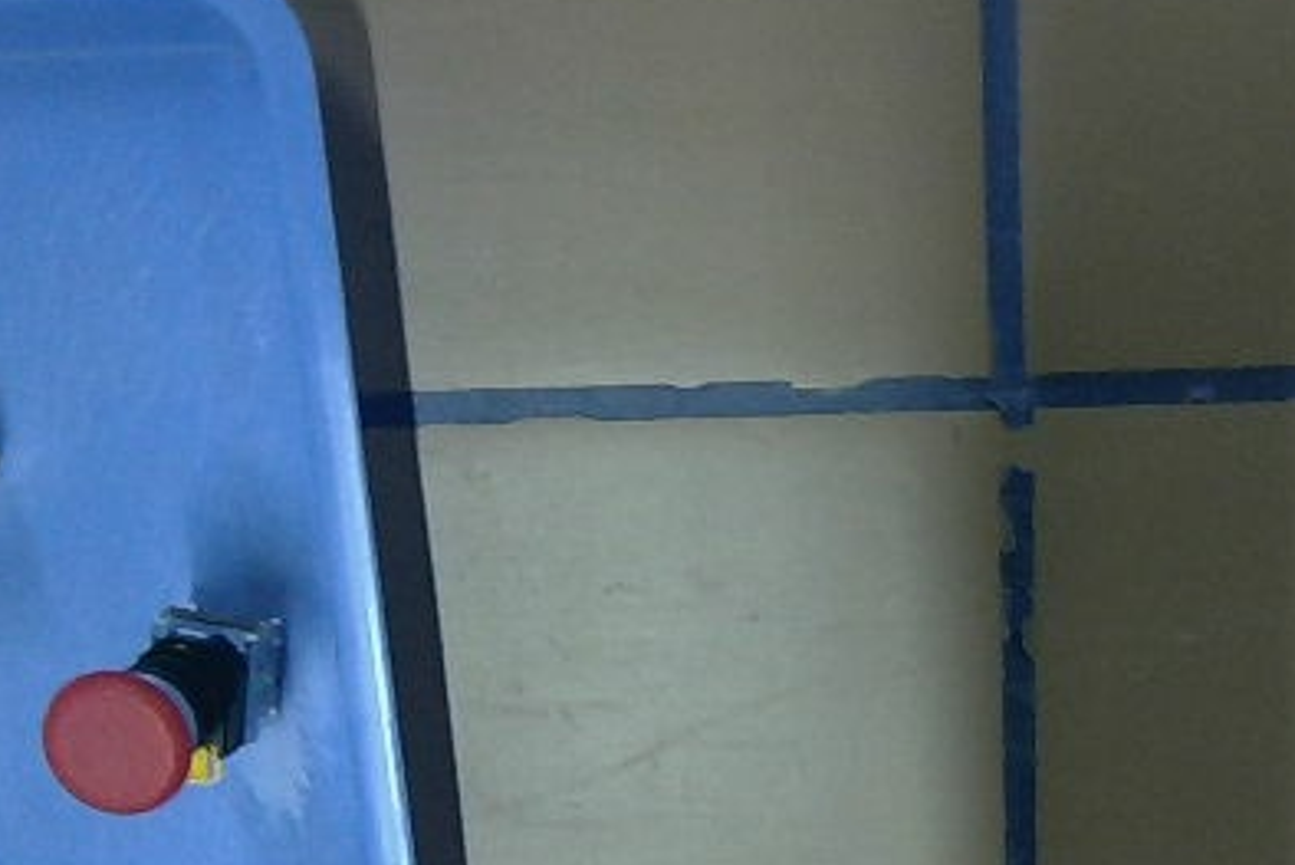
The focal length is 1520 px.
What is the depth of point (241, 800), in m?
0.474
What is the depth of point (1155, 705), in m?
0.457
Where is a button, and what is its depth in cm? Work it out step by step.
Position in the image: (123, 738)
Endpoints: (54, 698), (182, 784)
Apparent size = √((182 - 54)² + (784 - 698)²) = 154 px
Real size ≈ 3.9 cm
Distance from the camera = focal length × real size / apparent size = 1520 × 3.9 / 154 = 38.5 cm
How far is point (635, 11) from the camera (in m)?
0.413
